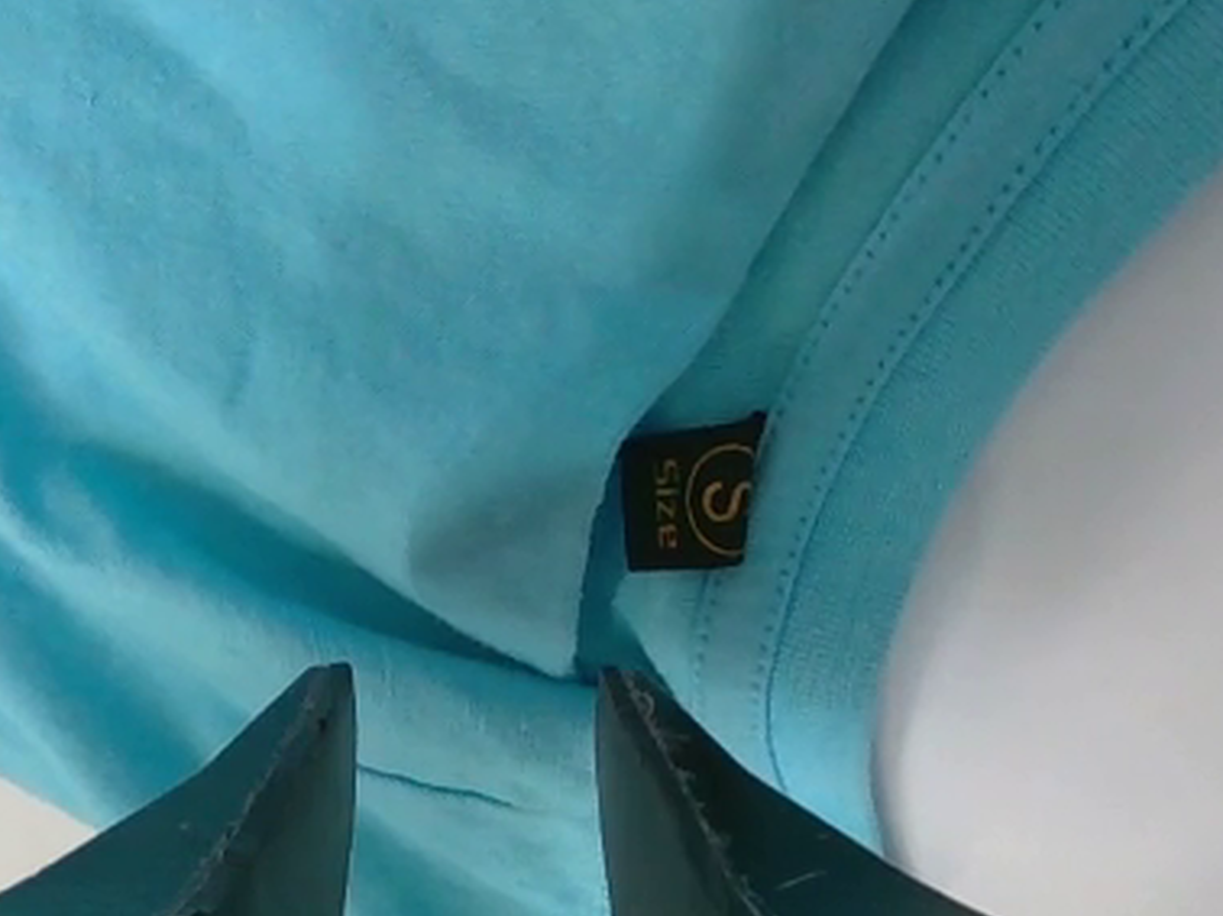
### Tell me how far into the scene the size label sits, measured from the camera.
15.1 cm

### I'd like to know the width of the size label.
1.6 cm

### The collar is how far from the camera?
13.4 cm

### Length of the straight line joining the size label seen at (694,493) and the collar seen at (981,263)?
4.0 cm

